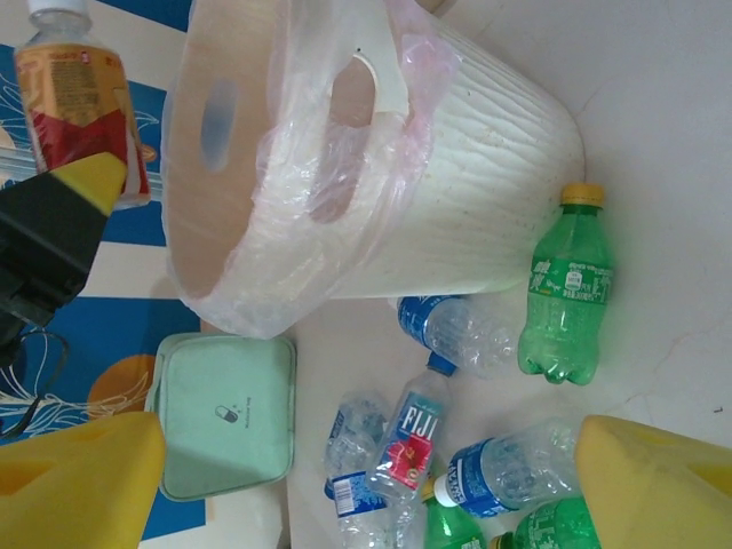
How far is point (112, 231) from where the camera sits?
0.847 metres

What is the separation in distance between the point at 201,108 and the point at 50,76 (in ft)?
0.563

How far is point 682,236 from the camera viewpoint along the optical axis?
330mm

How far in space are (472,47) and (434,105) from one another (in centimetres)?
9.7

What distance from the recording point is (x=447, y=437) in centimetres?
50.5

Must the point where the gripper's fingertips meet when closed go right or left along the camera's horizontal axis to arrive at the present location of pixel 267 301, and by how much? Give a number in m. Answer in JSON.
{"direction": "left", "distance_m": 0.060}

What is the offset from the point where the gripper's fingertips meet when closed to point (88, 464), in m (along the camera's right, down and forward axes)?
(-0.045, -0.004, -0.024)

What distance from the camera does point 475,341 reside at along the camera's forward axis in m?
0.412

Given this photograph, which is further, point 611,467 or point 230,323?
point 230,323

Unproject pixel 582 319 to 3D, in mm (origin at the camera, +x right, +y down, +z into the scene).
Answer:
(169, 35, 346)

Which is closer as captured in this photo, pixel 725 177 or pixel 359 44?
pixel 359 44

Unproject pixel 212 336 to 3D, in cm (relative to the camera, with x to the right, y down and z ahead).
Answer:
(-24.6, 10.1, 72.7)

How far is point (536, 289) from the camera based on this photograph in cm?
36.3

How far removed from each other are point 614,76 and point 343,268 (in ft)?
0.986

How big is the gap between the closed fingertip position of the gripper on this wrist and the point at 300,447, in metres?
0.754

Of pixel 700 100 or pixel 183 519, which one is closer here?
pixel 700 100

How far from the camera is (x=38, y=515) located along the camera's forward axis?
6.0cm

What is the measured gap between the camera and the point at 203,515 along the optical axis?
2.584 feet

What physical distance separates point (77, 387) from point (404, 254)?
697mm

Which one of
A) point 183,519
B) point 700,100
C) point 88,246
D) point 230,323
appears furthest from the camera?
point 183,519

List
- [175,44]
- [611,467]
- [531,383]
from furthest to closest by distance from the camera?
[175,44], [531,383], [611,467]

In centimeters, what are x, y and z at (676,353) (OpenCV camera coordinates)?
(23.0, 5.8, 32.7)

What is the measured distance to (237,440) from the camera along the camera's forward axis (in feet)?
2.429

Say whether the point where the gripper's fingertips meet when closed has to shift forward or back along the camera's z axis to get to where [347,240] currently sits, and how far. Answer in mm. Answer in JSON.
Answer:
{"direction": "forward", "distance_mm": 159}

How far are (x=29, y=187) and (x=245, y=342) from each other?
1.801ft

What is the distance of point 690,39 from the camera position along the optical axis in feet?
1.098

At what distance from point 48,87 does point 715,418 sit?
0.475 metres
